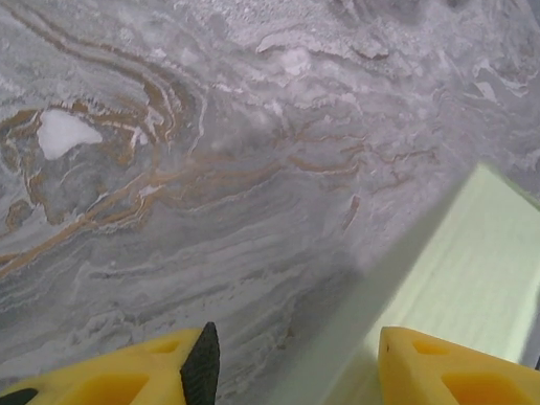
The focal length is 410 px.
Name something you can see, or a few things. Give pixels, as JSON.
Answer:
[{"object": "paper box", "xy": [472, 270]}]

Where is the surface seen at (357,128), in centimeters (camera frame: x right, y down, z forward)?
(5.4, -4.6, 25.3)

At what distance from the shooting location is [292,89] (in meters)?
0.23

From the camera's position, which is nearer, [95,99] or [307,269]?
[95,99]

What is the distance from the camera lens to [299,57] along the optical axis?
9.36 inches

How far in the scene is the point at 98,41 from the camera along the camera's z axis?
0.17 meters

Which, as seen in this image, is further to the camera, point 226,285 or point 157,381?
point 226,285

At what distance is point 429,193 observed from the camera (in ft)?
0.93

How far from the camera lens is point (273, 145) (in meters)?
0.21

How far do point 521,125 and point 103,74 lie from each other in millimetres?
400

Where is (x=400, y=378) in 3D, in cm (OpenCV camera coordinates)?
(2.4, 3.2, 7.5)

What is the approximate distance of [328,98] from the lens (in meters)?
0.24

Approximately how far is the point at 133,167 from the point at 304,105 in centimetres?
10.6

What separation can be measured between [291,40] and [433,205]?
0.485 feet

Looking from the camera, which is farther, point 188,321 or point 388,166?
point 388,166

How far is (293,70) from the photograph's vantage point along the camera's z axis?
0.761 feet

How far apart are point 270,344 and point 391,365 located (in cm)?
11.2

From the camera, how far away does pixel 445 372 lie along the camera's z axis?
0.07 metres
